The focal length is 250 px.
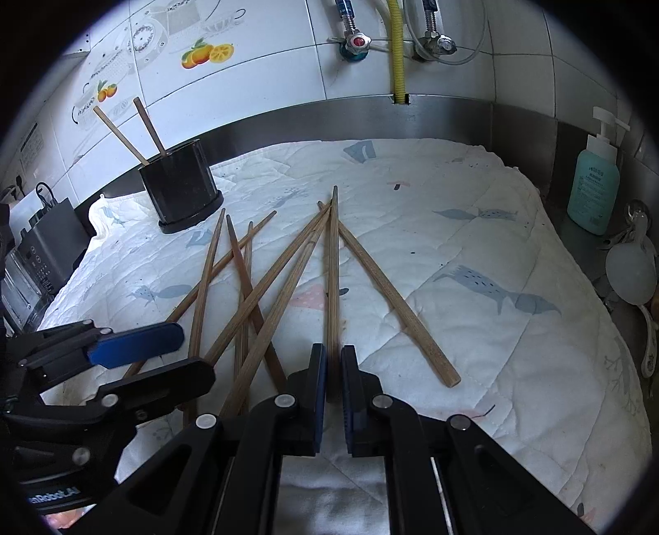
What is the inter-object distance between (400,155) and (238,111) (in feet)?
0.93

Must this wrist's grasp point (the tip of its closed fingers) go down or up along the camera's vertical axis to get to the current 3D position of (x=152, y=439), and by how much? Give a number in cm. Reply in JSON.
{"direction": "down", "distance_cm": 5.6}

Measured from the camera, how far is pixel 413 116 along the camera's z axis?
1.097ft

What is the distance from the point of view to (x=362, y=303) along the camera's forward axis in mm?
155

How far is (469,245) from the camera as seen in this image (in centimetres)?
18.1

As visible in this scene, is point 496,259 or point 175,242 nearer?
point 496,259

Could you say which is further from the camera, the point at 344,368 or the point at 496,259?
the point at 496,259

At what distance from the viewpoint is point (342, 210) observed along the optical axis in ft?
0.84

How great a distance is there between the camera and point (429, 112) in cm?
32.7

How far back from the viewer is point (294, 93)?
328 millimetres

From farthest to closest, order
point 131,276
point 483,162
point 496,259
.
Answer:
1. point 483,162
2. point 131,276
3. point 496,259

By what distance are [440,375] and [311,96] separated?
430mm

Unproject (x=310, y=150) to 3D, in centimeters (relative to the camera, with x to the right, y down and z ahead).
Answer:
(-3.2, -20.8, 35.4)

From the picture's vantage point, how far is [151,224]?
0.36 m

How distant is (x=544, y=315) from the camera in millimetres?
121

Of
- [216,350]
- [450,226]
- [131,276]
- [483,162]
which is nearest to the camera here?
[216,350]

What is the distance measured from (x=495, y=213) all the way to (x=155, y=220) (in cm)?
52.1

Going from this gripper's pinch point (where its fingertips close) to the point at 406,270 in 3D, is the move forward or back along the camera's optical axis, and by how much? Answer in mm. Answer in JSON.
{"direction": "forward", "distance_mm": 42}

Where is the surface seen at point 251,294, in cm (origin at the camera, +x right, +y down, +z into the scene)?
(-5.6, 0.7, 17.2)

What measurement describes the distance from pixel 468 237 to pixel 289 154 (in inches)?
11.81

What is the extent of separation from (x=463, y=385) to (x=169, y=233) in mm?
384

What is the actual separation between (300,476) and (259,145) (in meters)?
0.43

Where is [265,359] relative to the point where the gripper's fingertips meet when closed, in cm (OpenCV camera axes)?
(-3.8, 0.6, 0.6)

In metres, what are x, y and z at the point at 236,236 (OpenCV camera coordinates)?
(-0.099, -0.050, 0.248)

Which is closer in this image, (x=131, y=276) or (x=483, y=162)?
(x=131, y=276)

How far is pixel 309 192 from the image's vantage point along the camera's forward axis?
306mm

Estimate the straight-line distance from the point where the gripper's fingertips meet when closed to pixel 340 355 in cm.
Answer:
1.1
